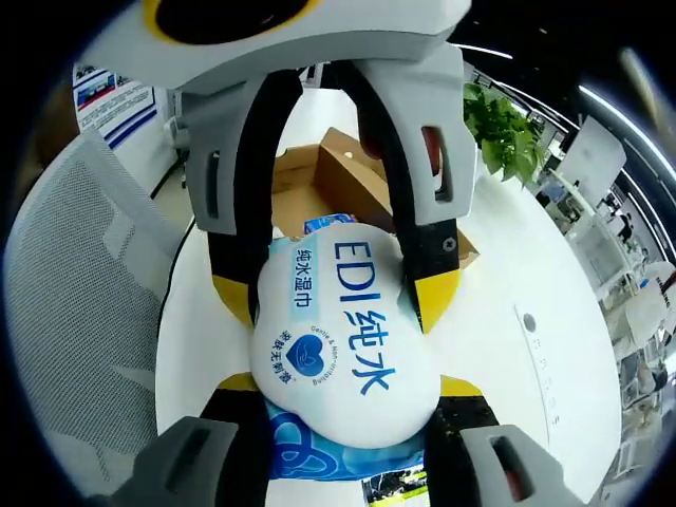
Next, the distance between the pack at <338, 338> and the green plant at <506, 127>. The direct distance between the pack at <338, 338> and the green plant at <506, 127> works out to 0.597 metres.
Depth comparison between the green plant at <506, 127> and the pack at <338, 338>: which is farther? Comparing how far the green plant at <506, 127> and the pack at <338, 338> are from the camera, the farther is the green plant.
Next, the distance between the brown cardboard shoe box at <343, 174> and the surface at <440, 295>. Measured in 3D, the distance from the brown cardboard shoe box at <343, 174> to the surface at <440, 295> is 0.284 metres.
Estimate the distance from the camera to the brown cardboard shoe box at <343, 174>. The scene depth at the brown cardboard shoe box at <343, 174> is 0.318 metres.
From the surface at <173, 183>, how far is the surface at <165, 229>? Going straight from the surface at <173, 183> to the surface at <165, 229> covers 2.043 metres.
